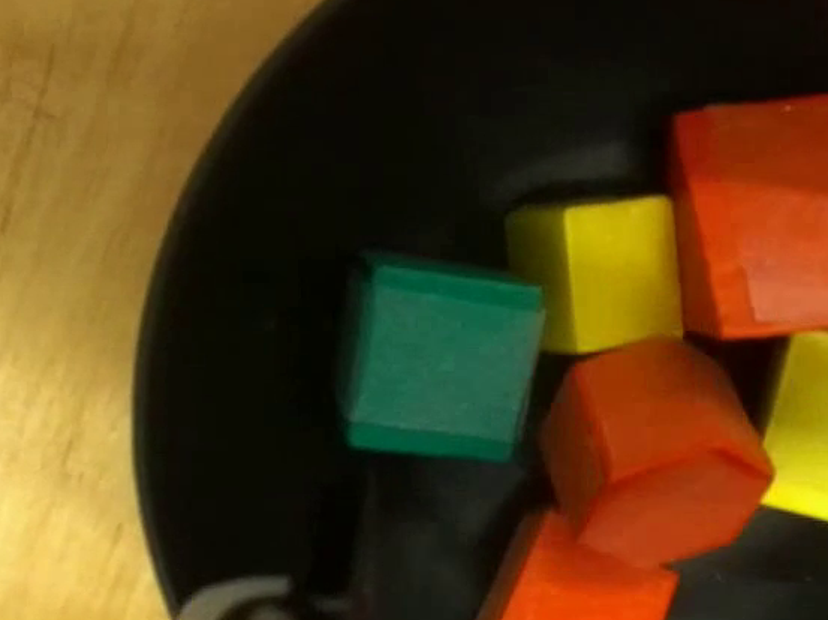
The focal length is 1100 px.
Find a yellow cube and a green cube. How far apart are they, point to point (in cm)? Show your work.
Yellow cube: pixel (595, 247), depth ≈ 19.9 cm
Green cube: pixel (442, 319), depth ≈ 19.3 cm
Gap across the image ≈ 3.1 cm
Depth gap = 19.9 - 19.3 = 0.6 cm
Distance = √(gap across the image² + depth gap²) = √(3.1² + 0.6²) = 3.2 cm
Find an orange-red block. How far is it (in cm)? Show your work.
Location: (649, 439)
Edge pixels: (619, 349), (688, 555)
Size in pixels = √((688 - 619)² + (555 - 349)²) = 217 px
Physical size ≈ 4.2 cm
Distance from the camera = focal length · physical size / size in pixels = 1100 · 4.2 / 217 = 21.3 cm
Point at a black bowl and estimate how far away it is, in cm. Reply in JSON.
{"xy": [608, 0], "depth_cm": 18.2}
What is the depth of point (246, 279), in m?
0.182
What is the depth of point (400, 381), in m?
0.195
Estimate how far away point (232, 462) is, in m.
0.188
